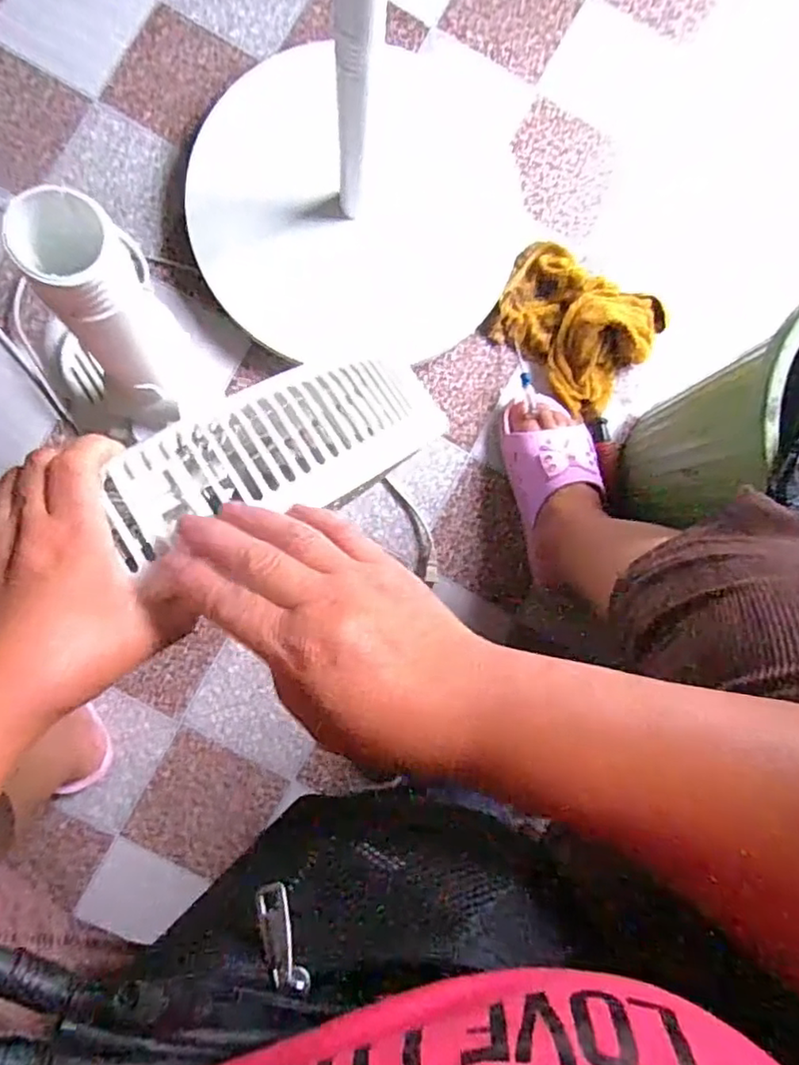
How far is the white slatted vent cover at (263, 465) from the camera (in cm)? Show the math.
Edges: (109, 525), (423, 388)
Physical size ≈ 18.8 cm
Size in the image = √((423 - 109)² + (525 - 388)²) = 343 px
Focal length ≈ 610 px
Distance from the camera = focal length × physical size / size in the image = 610 × 18.8 / 343 = 33.4 cm
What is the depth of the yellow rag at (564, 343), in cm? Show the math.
Edges: (505, 284), (647, 360)
Physical size ≈ 18.3 cm
Size in the image = √((647 - 505)² + (360 - 284)²) = 161 px
Distance from the camera = focal length × physical size / size in the image = 610 × 18.3 / 161 = 69.3 cm
